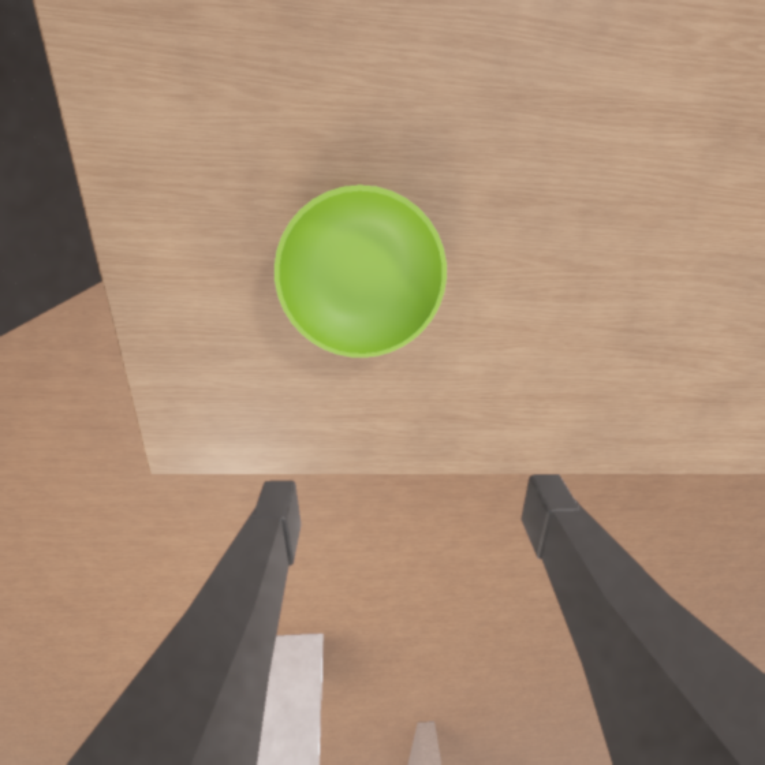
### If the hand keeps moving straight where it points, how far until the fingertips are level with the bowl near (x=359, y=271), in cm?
Around 21.4 centimeters forward.

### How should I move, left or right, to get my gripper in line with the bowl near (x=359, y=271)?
Confirmed: left.

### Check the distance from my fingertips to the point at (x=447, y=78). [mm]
Roughly 257 millimeters.

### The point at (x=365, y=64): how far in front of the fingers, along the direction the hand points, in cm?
21.5 centimeters along the approach axis.

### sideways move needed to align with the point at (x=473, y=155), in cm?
Roughly 5.6 centimeters to the right for the point at (x=473, y=155).

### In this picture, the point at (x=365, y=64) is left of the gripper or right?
The answer is left.

